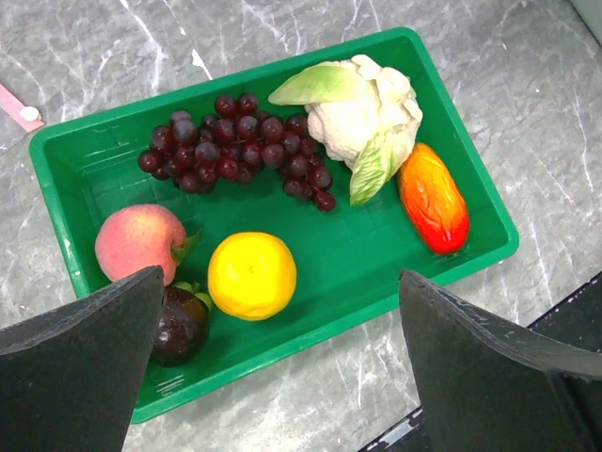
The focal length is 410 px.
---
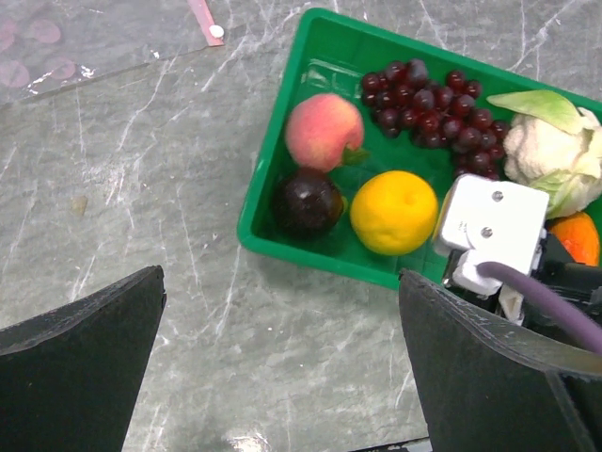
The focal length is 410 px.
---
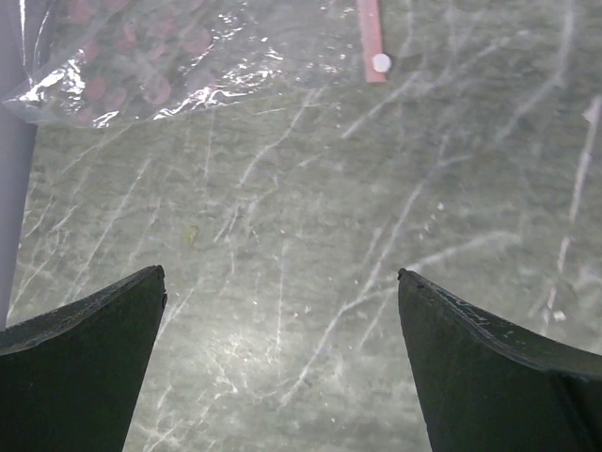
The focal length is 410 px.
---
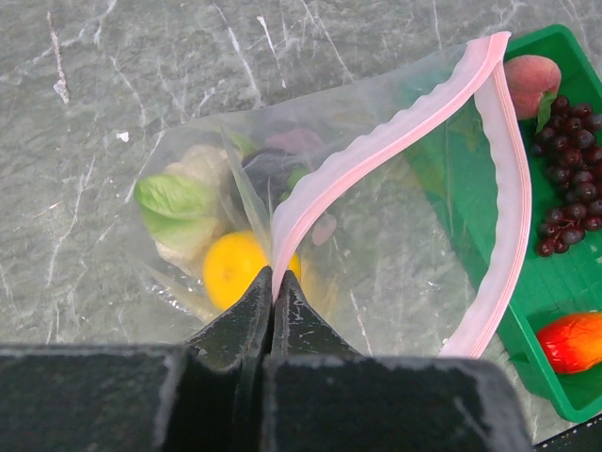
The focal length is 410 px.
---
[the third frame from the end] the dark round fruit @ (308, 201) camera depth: 13.4 inches
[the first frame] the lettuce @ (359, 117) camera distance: 13.9 inches
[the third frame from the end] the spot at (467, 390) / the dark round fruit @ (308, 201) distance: 10.2 inches
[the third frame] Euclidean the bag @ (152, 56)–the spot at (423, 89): 10.0 inches
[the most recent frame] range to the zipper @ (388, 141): 5.3 inches
